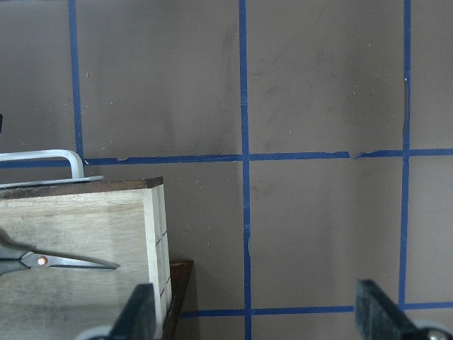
The alignment correction needed for the handle @ [69, 155] in the gripper frame is 17.0 cm to the left and 5.6 cm up.
The scissors lie ahead of the gripper tips, along the gripper axis, by 18.4 cm.
In the photo, the scissors are found to the left of the gripper.
